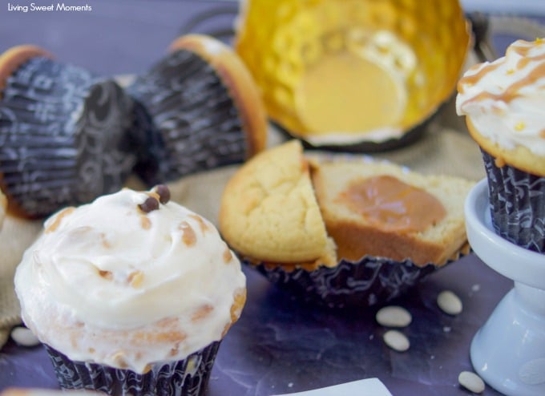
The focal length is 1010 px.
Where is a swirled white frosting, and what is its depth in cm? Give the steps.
Location: (129, 282)
Opposite edges: (15, 282), (244, 282)
Apparent size = 244 - 15 = 229 px
Real size ≈ 6.5 cm
Depth = focal length × real size / apparent size = 1010 × 6.5 / 229 = 28.7 cm
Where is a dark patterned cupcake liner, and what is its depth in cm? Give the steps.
Location: (352, 280)
Opposite edges: (246, 264), (467, 252)
Apparent size = √((467 - 246)² + (264 - 252)²) = 221 px
Real size ≈ 7.4 cm
Depth = focal length × real size / apparent size = 1010 × 7.4 / 221 = 33.8 cm
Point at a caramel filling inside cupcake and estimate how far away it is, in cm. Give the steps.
Location: (393, 204)
Opposite edges: (341, 192), (444, 216)
Apparent size = √((444 - 341)² + (216 - 192)²) = 106 px
Real size ≈ 3.6 cm
Depth = focal length × real size / apparent size = 1010 × 3.6 / 106 = 34.3 cm
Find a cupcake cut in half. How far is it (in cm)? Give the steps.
Location: (341, 224)
Opposite edges: (221, 210), (464, 236)
Apparent size = √((464 - 221)² + (236 - 210)²) = 244 px
Real size ≈ 8.2 cm
Depth = focal length × real size / apparent size = 1010 × 8.2 / 244 = 33.9 cm
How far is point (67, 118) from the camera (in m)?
0.368
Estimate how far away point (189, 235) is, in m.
0.293
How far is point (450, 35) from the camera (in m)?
0.450
